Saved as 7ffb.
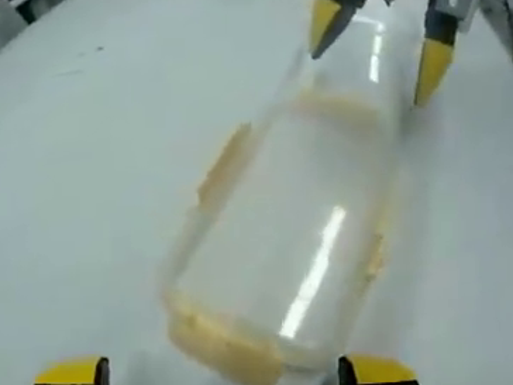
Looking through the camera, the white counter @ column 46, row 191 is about 22.0 cm away.
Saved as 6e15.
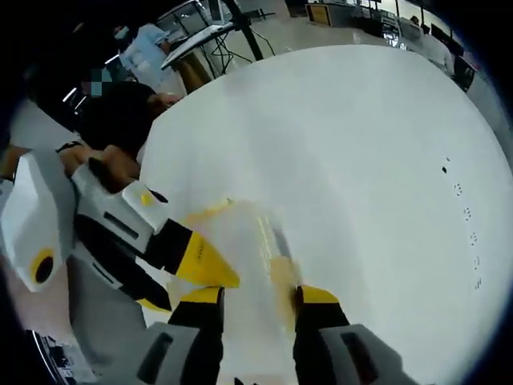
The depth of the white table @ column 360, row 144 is 20.2 cm.
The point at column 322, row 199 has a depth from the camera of 19.7 cm.
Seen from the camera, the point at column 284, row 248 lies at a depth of 19.3 cm.
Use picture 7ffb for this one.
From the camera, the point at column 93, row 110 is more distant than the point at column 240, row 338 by 12.8 cm.
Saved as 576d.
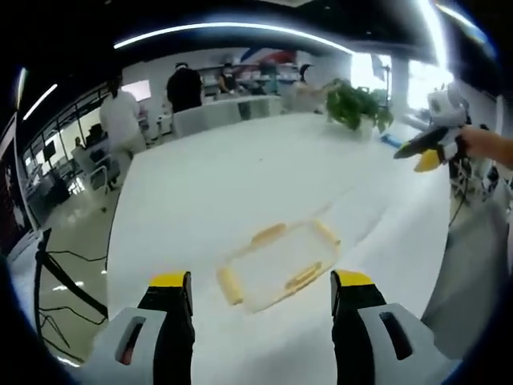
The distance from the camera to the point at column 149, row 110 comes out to 325.5 cm.
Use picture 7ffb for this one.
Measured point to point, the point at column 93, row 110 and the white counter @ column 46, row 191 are 10.3 cm apart.
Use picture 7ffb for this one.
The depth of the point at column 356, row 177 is 20.0 cm.
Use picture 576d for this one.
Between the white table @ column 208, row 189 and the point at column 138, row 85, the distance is 277.4 cm.
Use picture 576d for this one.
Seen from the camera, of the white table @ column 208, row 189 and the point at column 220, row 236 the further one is the white table @ column 208, row 189.
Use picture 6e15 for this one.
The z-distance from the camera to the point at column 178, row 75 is 104.5 cm.
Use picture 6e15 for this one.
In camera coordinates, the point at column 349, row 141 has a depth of 20.9 cm.
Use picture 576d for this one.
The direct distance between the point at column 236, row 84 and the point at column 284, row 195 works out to 416.8 cm.
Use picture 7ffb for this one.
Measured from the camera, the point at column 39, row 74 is 36.8 cm away.
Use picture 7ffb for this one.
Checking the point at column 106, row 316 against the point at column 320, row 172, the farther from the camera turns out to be the point at column 320, row 172.
